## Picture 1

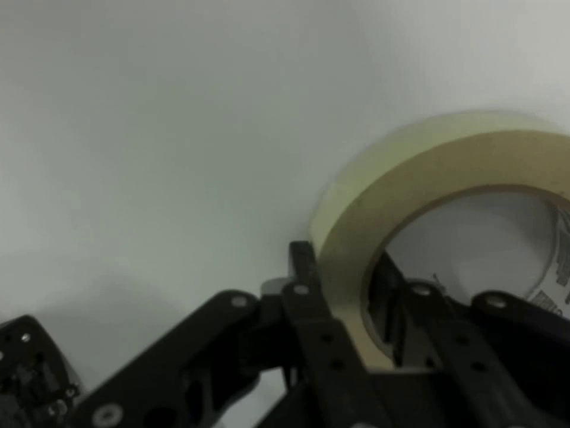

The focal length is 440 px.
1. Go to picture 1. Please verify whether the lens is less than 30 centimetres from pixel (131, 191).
yes
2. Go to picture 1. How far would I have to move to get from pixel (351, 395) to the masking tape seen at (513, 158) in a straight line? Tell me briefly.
About 8.6 centimetres, straight-line.
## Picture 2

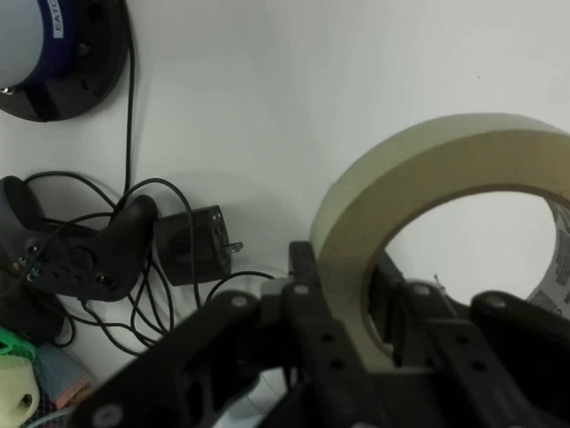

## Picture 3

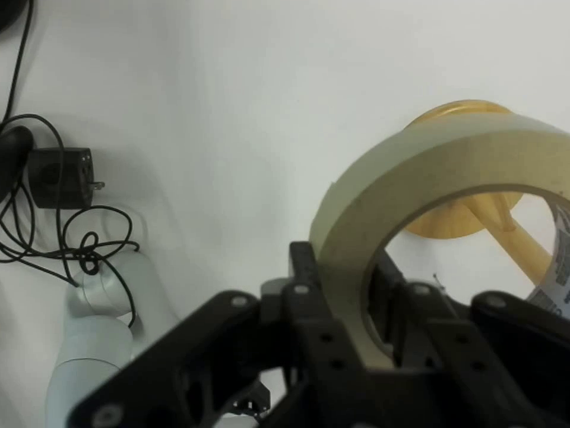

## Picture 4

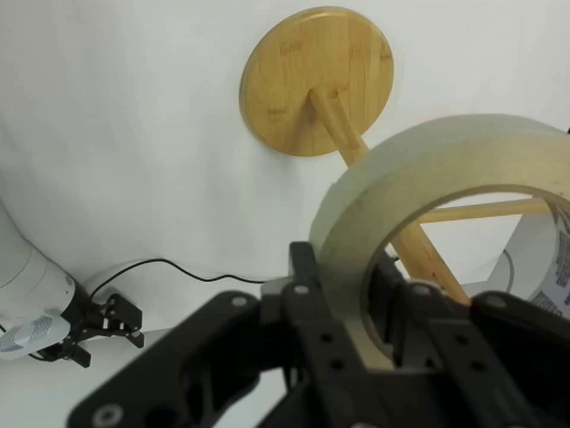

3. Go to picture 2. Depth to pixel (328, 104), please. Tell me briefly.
34.3 centimetres.
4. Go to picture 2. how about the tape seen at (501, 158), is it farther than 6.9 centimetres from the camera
yes
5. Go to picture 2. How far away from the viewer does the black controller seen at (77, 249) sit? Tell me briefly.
Depth: 36.3 centimetres.
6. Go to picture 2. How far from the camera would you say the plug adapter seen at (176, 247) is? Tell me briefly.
Looks like 35.2 centimetres.
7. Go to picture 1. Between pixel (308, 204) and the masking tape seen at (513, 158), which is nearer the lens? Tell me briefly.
Closer: the masking tape seen at (513, 158)
